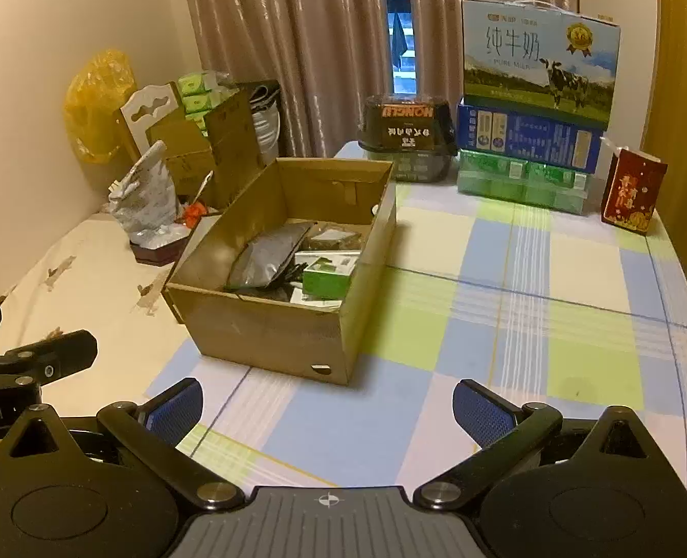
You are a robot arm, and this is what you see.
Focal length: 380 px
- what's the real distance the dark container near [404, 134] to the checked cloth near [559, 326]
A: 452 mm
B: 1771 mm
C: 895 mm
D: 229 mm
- A
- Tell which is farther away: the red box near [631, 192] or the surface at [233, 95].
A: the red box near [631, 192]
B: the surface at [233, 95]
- B
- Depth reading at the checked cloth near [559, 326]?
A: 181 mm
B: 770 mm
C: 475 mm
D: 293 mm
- C
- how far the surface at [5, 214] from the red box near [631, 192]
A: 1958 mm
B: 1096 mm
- A
